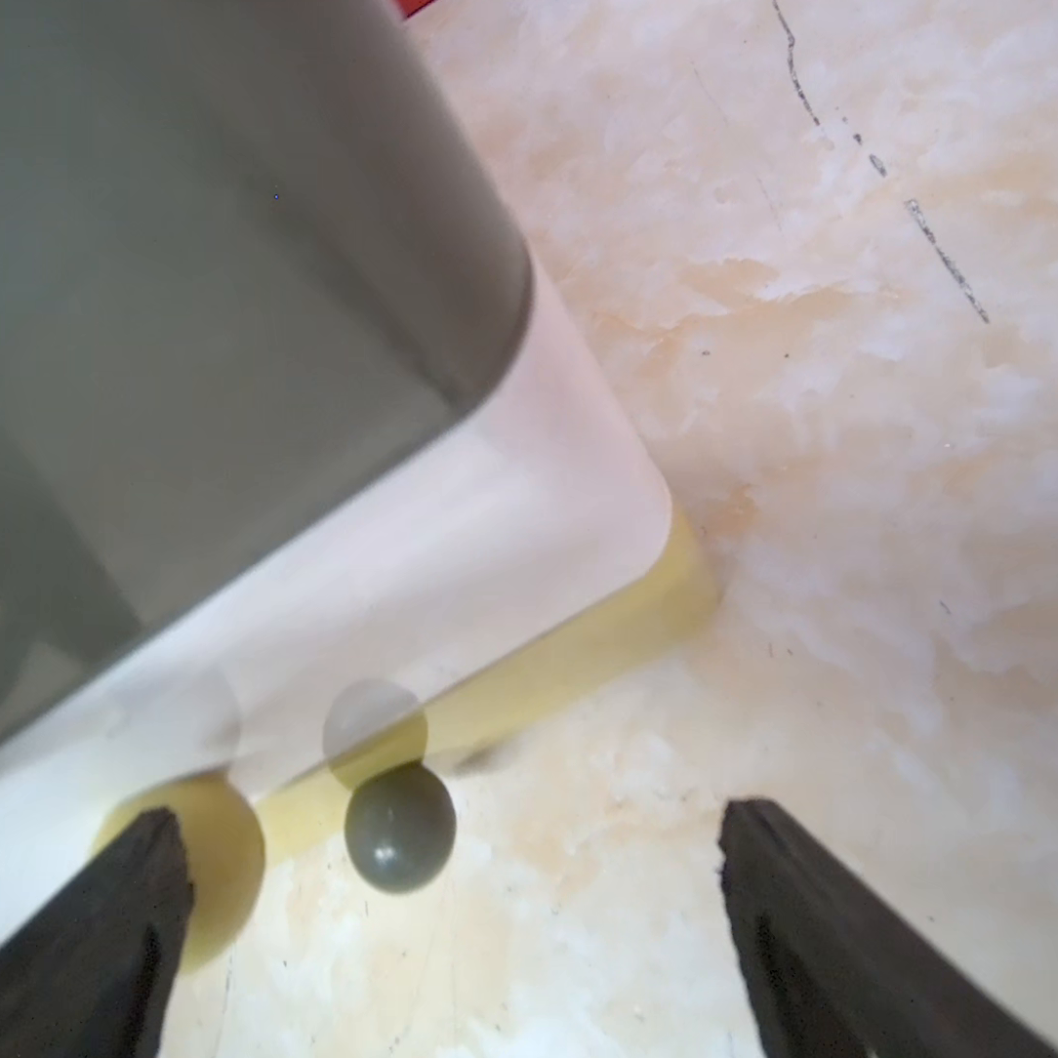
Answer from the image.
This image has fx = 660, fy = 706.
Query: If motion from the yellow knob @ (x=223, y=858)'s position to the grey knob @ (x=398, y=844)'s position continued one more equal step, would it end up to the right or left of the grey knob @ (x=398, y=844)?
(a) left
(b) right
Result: b
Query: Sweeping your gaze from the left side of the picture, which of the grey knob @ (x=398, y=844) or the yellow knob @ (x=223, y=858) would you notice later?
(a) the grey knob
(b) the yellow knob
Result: a
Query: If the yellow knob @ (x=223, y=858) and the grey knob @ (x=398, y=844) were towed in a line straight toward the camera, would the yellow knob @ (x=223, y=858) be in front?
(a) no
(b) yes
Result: b
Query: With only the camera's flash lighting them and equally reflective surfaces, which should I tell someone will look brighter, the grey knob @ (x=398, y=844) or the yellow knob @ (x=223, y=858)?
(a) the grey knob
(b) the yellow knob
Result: b
